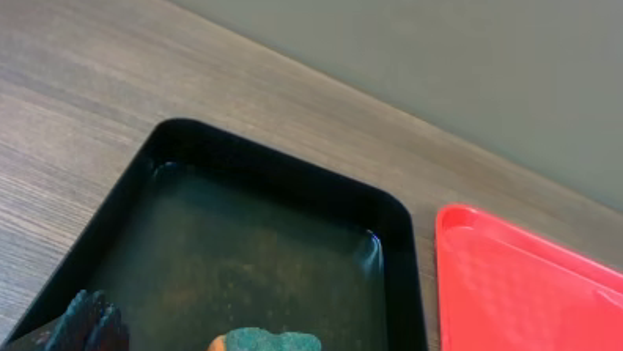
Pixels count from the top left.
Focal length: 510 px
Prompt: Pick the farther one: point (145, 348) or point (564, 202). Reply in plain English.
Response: Point (564, 202) is further away.

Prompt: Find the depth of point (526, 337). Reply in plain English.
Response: About 37.6 cm from the camera.

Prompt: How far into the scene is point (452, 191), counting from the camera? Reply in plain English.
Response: Around 51.6 cm.

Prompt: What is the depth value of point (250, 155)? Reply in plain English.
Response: Point (250, 155) sits about 37.0 cm away.

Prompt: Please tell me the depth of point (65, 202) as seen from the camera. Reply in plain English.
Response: 32.7 cm, roughly.

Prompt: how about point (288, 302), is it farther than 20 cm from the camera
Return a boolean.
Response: True

